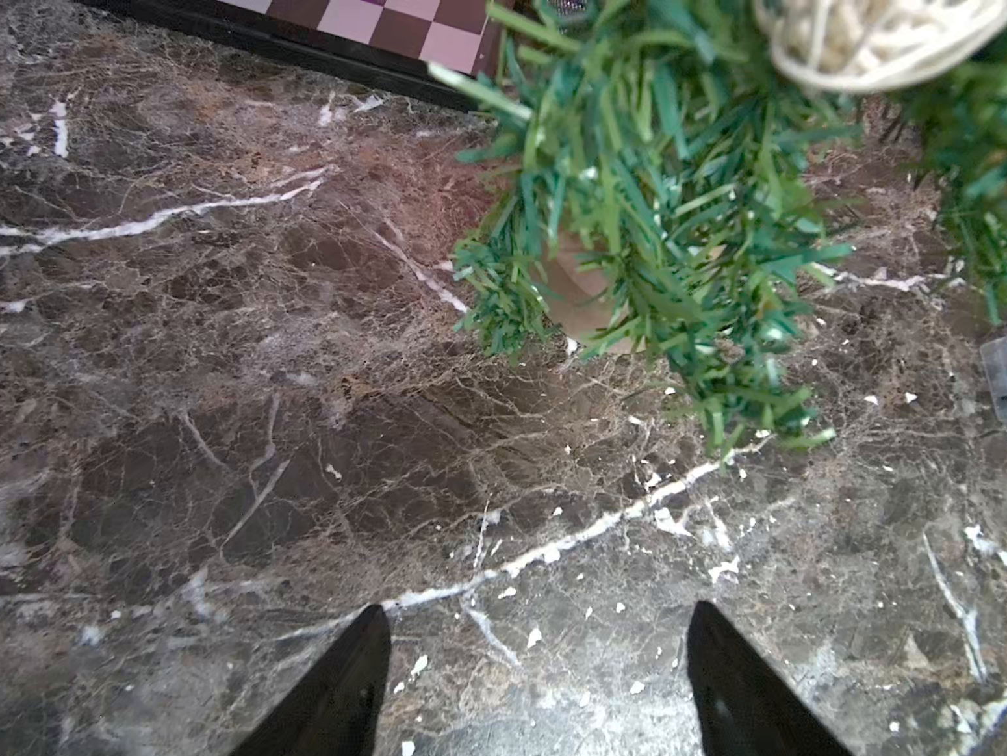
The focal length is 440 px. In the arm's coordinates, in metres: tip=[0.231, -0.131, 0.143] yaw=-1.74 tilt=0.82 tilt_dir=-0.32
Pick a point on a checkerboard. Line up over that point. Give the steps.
Checkerboard: pixel (432, 30)
Going straight down, the gripper lands at: (496, 581)
Gap right in the picture ~ -0.050 m
Gap up in the picture ~ 0.307 m
Picture right, in the arm's axes = (cos(yaw), sin(yaw)) = (cos(-1.74), sin(-1.74)) = (-0.168, -0.986)
Picture up, in the arm's axes = (-sin(yaw), cos(yaw)) = (0.986, -0.168)
Move = gap right * picture right + gap up * picture up = -0.050 * (-0.168, -0.986) + 0.307 * (0.986, -0.168) = (0.311, -0.002) m
New position = tip + move = (0.231, -0.131) + (0.311, -0.002) = (0.542, -0.133) m
Distance to move = sqrt(0.311**2 + (-0.002)**2) = 0.311 m
Lined up before moving (within 0.02 m)? 0.311 >= 0.02, so no
